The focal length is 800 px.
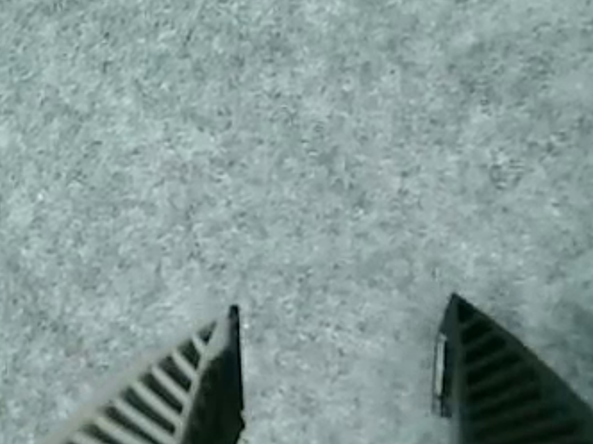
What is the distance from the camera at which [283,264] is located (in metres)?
0.179

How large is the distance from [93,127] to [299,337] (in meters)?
0.084

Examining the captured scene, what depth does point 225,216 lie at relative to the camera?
0.189 m

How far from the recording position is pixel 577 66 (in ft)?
0.542

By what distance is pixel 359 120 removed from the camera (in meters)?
0.182

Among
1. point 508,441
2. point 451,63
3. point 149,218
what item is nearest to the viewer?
point 508,441

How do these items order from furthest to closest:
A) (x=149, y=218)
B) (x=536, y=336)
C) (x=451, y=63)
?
(x=149, y=218) > (x=451, y=63) > (x=536, y=336)

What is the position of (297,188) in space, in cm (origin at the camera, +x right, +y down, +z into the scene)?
(0.0, -0.8, 18.3)

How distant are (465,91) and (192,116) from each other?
0.068m

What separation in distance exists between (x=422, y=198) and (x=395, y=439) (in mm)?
50

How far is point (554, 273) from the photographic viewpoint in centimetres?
15.6

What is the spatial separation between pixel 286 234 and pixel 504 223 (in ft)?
0.158

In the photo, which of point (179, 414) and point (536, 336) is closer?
point (179, 414)

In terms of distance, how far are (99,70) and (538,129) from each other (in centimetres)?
11.8

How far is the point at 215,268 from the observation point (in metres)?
0.186

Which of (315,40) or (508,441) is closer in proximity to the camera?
(508,441)

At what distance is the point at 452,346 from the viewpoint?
11.7 centimetres

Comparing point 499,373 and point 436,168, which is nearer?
point 499,373

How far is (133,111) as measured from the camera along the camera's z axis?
209mm

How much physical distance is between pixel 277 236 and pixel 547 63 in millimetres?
69

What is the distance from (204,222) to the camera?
0.190 metres

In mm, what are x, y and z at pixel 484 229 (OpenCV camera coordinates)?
(38, 1, 163)

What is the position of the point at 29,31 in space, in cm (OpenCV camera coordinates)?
(-7.7, -5.5, 23.2)
